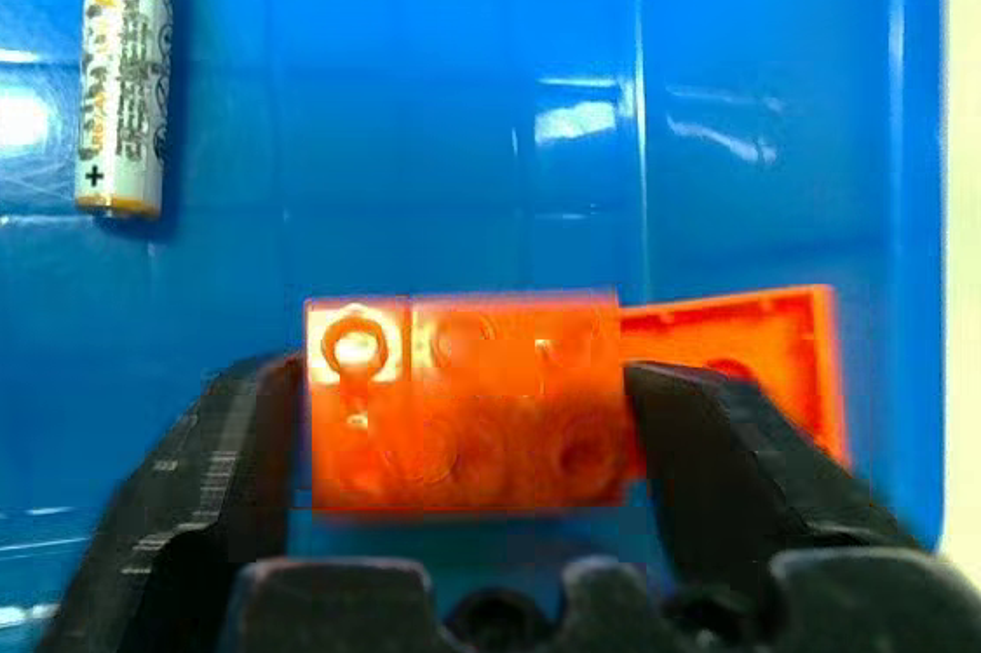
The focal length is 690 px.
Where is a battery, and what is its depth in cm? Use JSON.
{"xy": [126, 80], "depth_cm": 11.9}
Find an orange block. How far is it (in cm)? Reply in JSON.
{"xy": [469, 406], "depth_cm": 10.1}
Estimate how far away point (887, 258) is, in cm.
11.0
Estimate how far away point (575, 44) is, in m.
0.153
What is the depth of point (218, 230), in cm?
12.9
